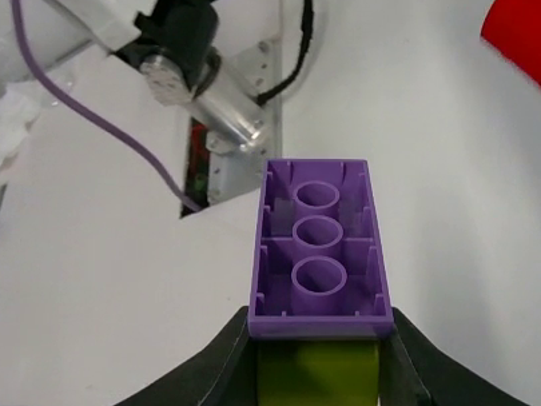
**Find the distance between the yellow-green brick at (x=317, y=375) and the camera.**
5.0 in.

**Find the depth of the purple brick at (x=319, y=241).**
5.6 in.

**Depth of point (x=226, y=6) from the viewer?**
28.2 in.

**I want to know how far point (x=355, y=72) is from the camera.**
20.8 in.

